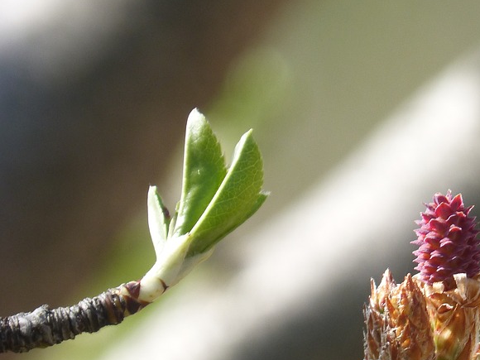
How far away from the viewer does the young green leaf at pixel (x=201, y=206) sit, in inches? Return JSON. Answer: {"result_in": 6}
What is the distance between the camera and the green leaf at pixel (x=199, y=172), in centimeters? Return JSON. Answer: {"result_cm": 15}
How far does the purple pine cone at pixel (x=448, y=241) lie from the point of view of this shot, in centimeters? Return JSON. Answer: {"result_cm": 15}
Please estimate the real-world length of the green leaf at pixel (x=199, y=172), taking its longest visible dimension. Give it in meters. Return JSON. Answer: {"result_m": 0.01}
